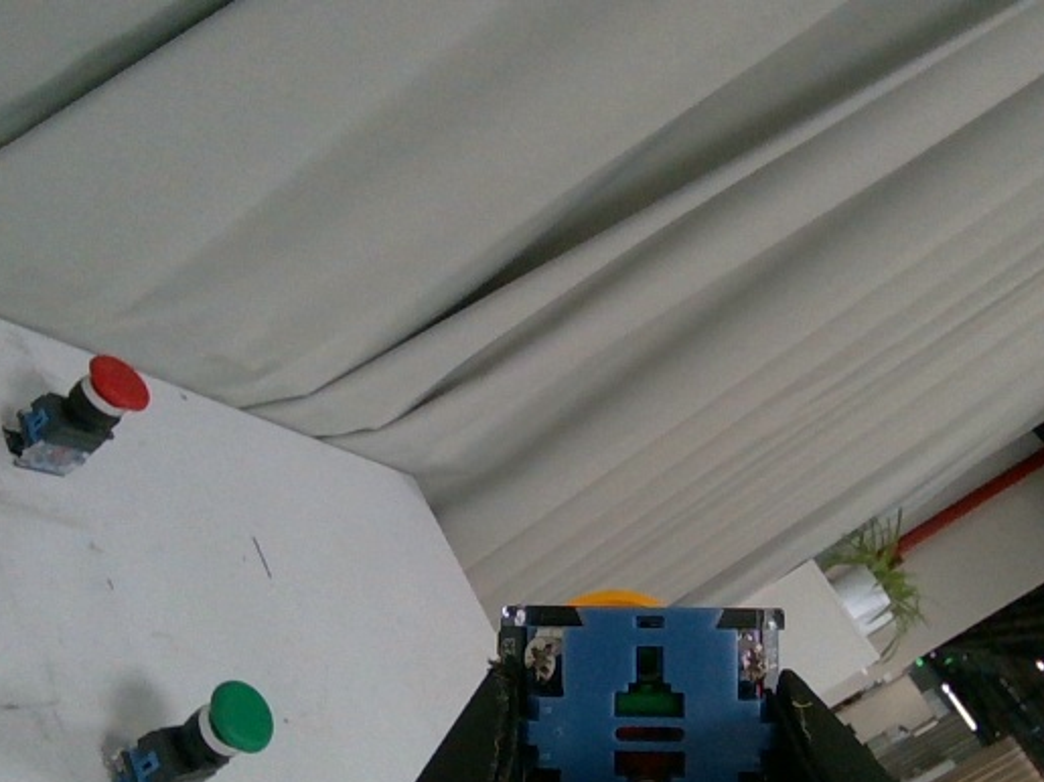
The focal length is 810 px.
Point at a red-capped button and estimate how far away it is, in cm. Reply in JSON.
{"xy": [116, 379], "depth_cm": 45.8}
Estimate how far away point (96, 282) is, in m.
0.513
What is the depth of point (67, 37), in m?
0.372
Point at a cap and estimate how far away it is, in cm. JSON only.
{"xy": [238, 710], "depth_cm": 38.5}
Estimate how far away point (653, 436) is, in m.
1.004
